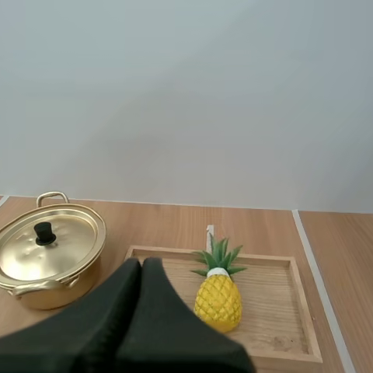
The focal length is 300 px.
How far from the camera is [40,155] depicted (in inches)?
22.87

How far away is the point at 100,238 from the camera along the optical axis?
1.409 ft

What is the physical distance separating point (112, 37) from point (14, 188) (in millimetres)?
394

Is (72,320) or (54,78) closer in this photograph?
(72,320)

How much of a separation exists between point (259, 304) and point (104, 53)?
1.424 feet

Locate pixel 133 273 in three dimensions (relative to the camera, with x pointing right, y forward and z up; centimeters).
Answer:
(-1.7, 9.8, -2.9)

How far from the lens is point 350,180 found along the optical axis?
0.554 m

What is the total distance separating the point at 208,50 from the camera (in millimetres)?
448

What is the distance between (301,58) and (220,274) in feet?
1.086

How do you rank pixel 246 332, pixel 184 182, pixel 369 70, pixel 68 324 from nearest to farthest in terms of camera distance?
pixel 68 324 < pixel 246 332 < pixel 369 70 < pixel 184 182

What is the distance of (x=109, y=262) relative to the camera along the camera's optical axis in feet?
1.599

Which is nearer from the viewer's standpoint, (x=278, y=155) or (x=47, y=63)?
(x=47, y=63)

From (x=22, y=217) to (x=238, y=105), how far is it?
1.281 feet

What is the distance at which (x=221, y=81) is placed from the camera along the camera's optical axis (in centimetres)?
47.2

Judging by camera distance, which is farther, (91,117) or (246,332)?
(91,117)

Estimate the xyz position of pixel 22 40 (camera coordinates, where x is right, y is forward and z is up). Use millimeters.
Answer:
(-255, 459, 227)

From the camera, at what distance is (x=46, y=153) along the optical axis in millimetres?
577

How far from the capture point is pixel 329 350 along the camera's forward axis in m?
0.366

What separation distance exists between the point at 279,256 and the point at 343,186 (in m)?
0.190

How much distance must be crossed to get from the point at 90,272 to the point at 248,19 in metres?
0.419

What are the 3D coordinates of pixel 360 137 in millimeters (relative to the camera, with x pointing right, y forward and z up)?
(288, 507, 81)

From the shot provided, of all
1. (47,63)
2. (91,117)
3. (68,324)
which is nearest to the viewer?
(68,324)

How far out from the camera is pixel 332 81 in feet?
1.506
